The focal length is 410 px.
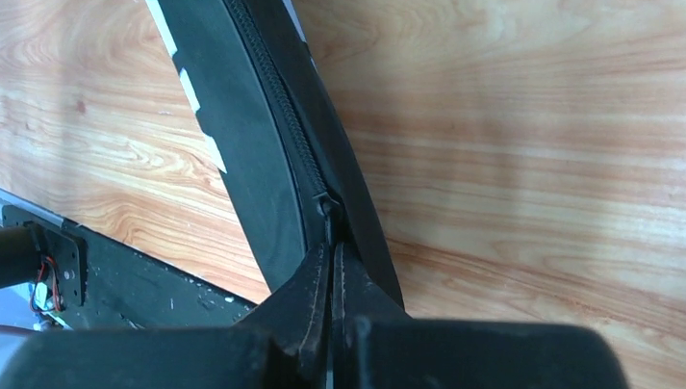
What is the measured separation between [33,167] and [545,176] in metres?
0.515

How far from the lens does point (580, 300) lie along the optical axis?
16.5cm

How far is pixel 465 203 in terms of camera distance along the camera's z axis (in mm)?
186

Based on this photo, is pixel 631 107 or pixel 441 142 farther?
pixel 441 142

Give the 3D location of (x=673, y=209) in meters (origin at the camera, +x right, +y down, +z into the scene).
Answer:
(0.115, 0.005, 0.145)

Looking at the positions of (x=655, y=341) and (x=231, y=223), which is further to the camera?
(x=231, y=223)

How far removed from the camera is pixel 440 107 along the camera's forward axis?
0.613 feet

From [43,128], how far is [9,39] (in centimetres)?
11.5

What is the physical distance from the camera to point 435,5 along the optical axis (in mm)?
183

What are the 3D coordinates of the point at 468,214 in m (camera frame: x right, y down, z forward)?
(0.056, 0.009, 0.186)

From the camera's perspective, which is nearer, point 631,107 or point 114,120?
point 631,107

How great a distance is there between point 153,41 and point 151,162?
8.9cm

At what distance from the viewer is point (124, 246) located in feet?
1.175

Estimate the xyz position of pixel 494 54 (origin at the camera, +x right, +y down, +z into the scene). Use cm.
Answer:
(6.2, -5.8, 17.2)

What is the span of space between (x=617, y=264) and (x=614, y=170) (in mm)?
35

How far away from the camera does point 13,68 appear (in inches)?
17.52

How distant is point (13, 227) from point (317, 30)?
413 mm

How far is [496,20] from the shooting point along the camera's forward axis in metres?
0.170

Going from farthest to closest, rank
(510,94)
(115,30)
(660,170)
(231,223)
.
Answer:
1. (115,30)
2. (231,223)
3. (510,94)
4. (660,170)

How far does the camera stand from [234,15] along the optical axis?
0.149 metres

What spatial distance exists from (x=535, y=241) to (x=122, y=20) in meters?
0.330

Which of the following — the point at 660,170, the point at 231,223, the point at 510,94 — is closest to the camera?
the point at 660,170

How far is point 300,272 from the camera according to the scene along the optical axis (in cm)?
10.8
